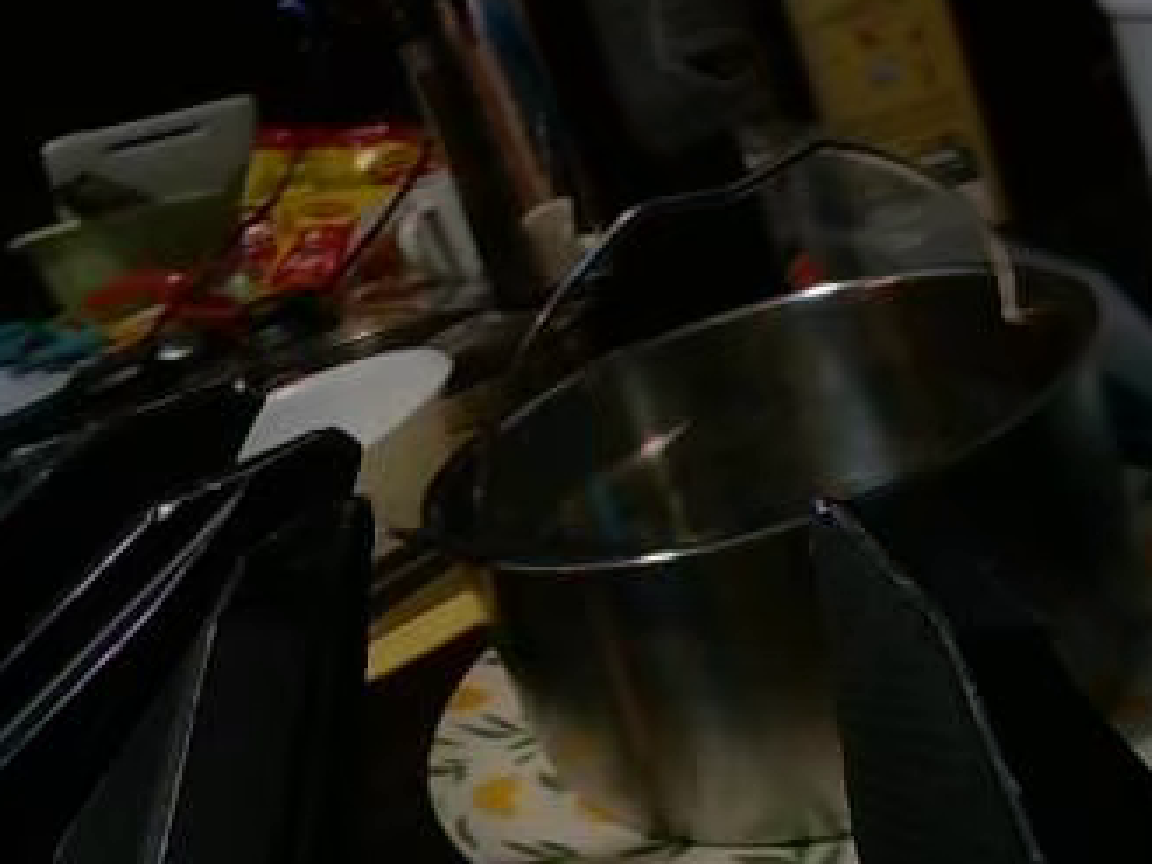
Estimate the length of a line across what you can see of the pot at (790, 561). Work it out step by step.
Real size ≈ 12.7 cm
Opposite edges: (523, 690), (1101, 412)
Size in pixels = √((1101 - 523)² + (690 - 412)²) = 641 px
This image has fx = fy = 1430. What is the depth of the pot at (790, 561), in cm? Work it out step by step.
Depth = focal length × real size / size in pixels = 1430 × 12.7 / 641 = 28.3 cm
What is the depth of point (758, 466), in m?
0.367
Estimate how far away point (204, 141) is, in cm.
110.6
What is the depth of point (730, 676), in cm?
26.5
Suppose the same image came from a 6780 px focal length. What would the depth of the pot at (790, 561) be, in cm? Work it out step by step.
Depth = focal length × real size / size in pixels = 6780 × 12.7 / 641 = 134.3 cm
